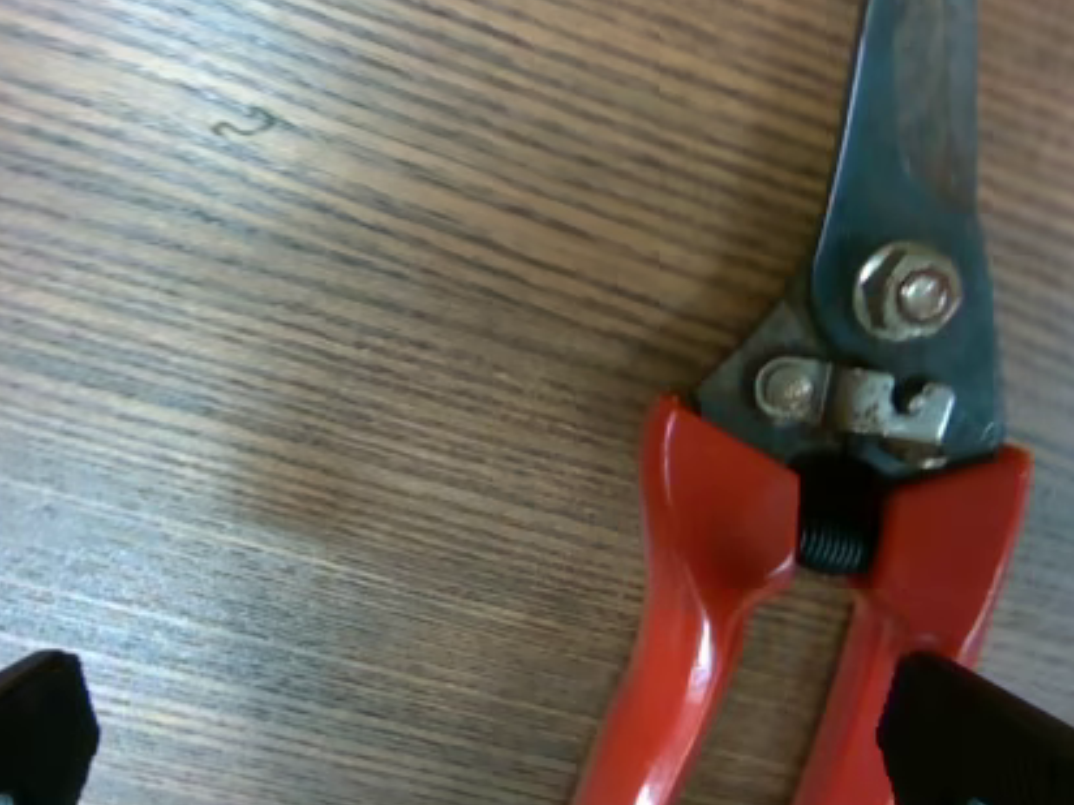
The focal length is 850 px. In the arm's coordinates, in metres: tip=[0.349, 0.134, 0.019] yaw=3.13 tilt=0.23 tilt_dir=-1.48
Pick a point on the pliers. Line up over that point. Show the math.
Pliers: at (832, 465)
Going straight down, the gripper lands at: (493, 571)
Offset right in the image ≈ 0.045 m
Offset up in the image ≈ 0.022 m
Image right, in the arm's axes = (cos(yaw), sin(yaw)) = (cos(3.13), sin(3.13)) = (-1.000, 0.012)
Image up, in the arm's axes = (-sin(yaw), cos(yaw)) = (-0.012, -1.000)
Move = offset right × image right + offset up × image up = 0.045 × (-1.000, 0.012) + 0.022 × (-0.012, -1.000) = (-0.045, -0.021) m
Target = tip + move = (0.349, 0.134) + (-0.045, -0.021) = (0.304, 0.113) m
Distance to move = √((-0.045)² + (-0.021)²) = 0.050 m
Already lined up (within 0.02 m)? 0.050 ≥ 0.02, so no
